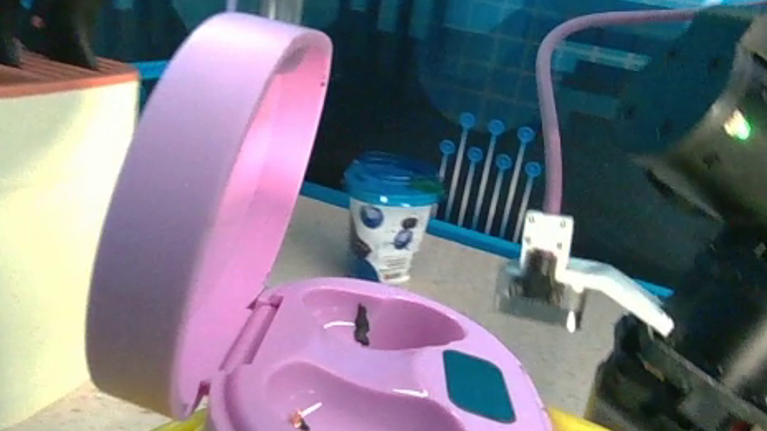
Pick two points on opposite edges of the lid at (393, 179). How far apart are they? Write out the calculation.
Actual span ≈ 9.1 cm
Opposite edges: (346, 172), (442, 188)
Span in pixels = √((442 − 346)² + (188 − 172)²) = 97 px
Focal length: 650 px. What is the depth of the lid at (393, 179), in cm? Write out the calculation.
Depth = focal length × actual span / span in pixels = 650 × 9.1 / 97 = 61.0 cm
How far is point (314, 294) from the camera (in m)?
0.093
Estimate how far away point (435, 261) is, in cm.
69.3
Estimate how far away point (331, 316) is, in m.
0.093
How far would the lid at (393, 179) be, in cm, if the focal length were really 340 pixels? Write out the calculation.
Depth = focal length × actual span / span in pixels = 340 × 9.1 / 97 = 31.9 cm
